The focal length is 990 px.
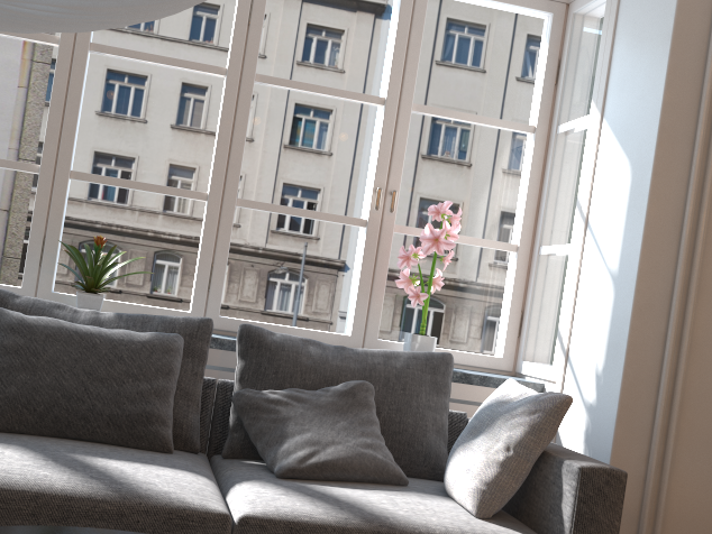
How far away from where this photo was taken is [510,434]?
10.0 ft

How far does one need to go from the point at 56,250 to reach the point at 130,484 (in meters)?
1.58

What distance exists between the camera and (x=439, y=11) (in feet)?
180

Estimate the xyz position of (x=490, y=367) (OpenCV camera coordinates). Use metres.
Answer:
(0.59, 0.44, 4.38)

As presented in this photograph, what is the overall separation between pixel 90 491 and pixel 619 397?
73.1 inches

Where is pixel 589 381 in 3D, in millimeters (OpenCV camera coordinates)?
(861, 427, 3720)

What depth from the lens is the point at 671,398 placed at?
139 inches

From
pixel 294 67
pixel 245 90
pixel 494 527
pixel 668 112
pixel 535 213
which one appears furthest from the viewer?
pixel 294 67

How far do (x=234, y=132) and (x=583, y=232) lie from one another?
1476mm

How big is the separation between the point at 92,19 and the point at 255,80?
2.28m

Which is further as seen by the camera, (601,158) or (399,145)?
(399,145)

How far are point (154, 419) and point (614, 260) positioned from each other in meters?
1.75

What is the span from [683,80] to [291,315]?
5397 cm

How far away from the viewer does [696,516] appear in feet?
11.6

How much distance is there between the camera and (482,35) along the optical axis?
54.6 metres

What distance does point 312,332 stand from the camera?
421 cm

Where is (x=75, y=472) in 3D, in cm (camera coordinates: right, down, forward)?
(-77, 57, 268)

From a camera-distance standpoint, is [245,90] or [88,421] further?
[245,90]

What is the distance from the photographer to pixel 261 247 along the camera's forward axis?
57724mm

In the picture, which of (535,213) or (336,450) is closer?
(336,450)

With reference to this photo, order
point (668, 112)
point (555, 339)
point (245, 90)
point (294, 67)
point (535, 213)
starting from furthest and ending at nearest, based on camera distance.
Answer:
point (294, 67)
point (555, 339)
point (535, 213)
point (245, 90)
point (668, 112)

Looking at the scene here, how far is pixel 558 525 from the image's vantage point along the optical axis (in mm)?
2898

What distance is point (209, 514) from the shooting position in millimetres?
2605
